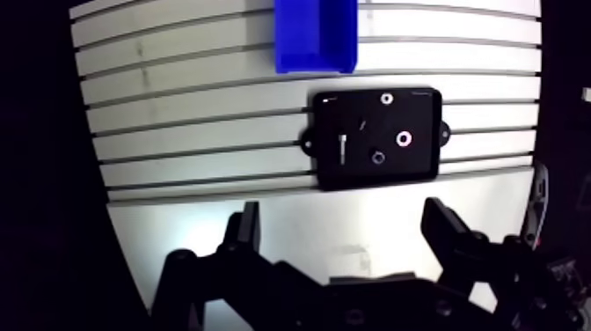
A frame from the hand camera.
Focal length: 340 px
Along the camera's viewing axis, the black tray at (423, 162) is 51.8 centimeters out.
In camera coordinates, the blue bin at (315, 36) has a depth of 45.3 centimeters.
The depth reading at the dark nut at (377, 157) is 51.1 centimeters.
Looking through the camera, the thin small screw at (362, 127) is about 49.5 centimeters away.
